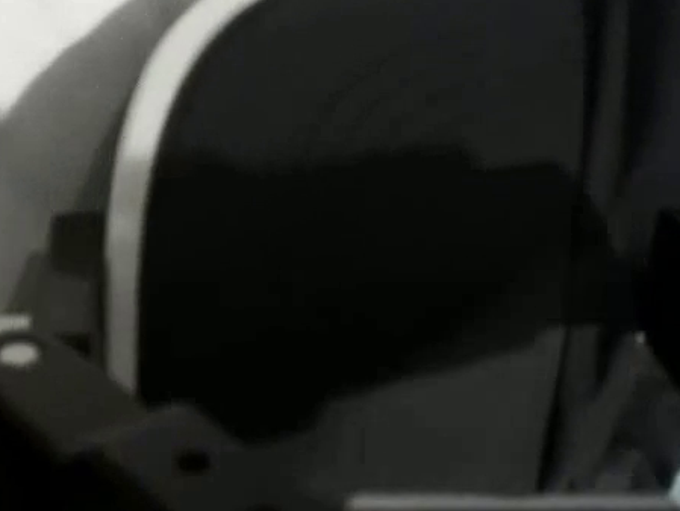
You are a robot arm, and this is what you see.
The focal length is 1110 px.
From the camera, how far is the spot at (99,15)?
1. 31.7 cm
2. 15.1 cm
2. 15.1 cm
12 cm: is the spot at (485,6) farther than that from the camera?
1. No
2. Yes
2. Yes
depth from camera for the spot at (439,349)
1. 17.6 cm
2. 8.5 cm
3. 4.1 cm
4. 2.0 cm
1. 17.6 cm
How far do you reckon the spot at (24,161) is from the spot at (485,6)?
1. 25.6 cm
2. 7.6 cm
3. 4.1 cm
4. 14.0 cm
2. 7.6 cm
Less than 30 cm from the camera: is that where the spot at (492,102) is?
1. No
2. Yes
2. Yes
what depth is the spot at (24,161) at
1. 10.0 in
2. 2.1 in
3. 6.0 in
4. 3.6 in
3. 6.0 in
